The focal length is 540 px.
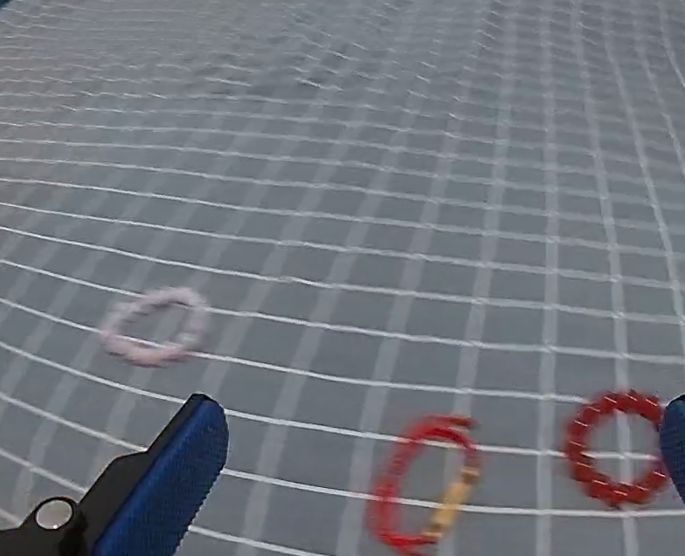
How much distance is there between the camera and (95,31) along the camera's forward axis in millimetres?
767

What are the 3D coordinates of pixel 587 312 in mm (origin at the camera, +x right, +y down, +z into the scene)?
(167, 25, 342)

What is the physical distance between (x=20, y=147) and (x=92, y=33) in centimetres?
33.0

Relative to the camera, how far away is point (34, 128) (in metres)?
0.57

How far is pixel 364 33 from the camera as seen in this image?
0.69 metres

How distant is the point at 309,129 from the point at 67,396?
0.34m

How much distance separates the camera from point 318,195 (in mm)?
449

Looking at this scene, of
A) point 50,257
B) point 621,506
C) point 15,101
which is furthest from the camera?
point 15,101

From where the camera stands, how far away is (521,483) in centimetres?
26.5

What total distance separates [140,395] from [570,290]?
300 millimetres

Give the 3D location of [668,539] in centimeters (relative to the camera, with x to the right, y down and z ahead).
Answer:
(16.8, 14.7, 22.7)

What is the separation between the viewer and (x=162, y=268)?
396 mm

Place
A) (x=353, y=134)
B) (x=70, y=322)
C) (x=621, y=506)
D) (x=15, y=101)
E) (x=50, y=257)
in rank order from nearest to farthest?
(x=621, y=506), (x=70, y=322), (x=50, y=257), (x=353, y=134), (x=15, y=101)

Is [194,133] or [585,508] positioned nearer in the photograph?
[585,508]

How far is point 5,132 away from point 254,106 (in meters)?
0.34

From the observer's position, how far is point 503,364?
0.32 meters

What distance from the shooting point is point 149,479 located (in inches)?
3.40

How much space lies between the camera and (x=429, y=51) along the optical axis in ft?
2.12

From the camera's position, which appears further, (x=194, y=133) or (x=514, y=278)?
(x=194, y=133)

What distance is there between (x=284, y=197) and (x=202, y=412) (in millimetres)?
355

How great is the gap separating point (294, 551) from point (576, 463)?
0.522 ft

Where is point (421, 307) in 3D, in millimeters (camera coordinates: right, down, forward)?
(52, 20, 357)

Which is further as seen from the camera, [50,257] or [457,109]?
[457,109]
